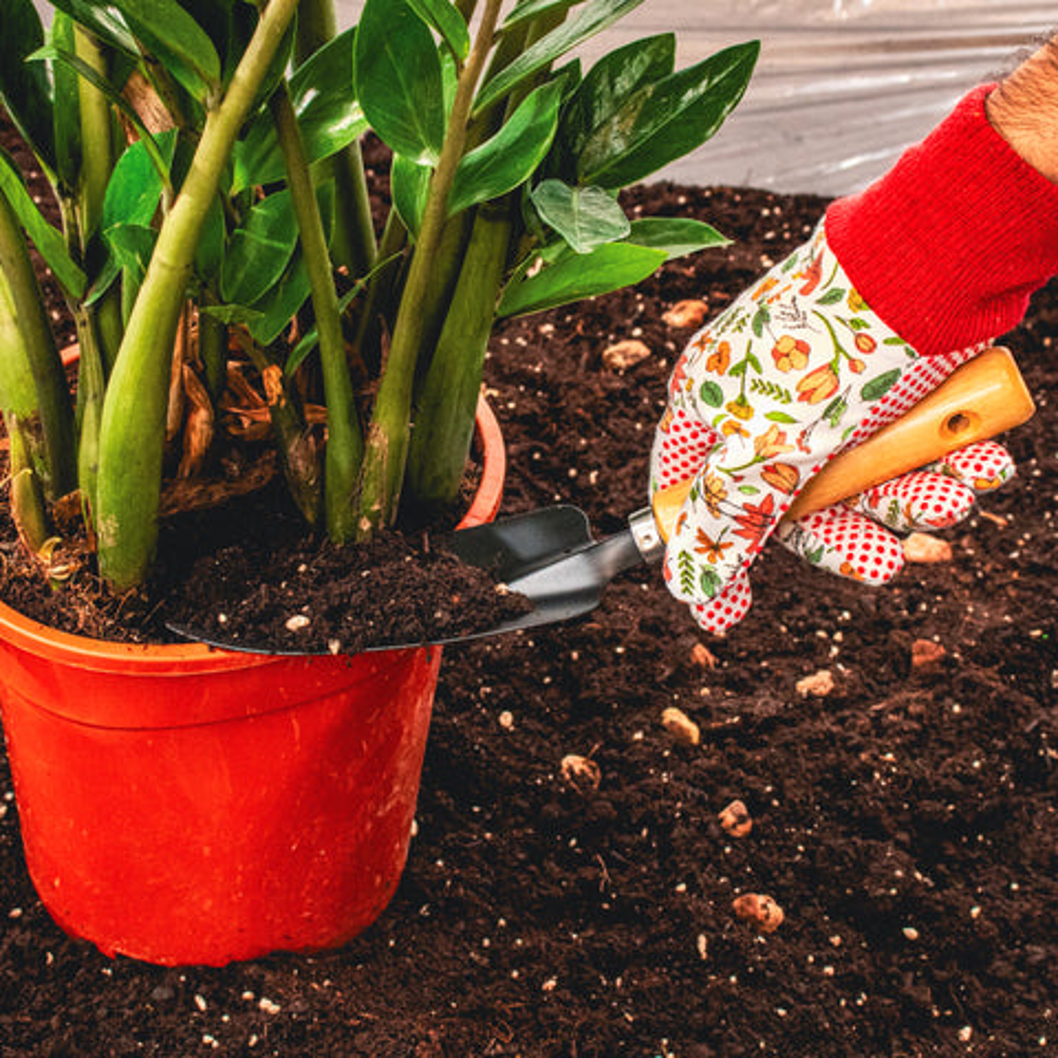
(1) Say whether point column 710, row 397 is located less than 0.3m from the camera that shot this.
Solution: nope
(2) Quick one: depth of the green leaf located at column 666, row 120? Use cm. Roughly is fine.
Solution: 57
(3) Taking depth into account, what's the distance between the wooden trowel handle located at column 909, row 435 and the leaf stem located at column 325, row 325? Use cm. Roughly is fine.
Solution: 21
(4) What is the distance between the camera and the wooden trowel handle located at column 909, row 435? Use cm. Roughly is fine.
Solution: 62
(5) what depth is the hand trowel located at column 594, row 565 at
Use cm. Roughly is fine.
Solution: 66
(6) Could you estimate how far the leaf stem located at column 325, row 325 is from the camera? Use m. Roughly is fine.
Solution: 0.58
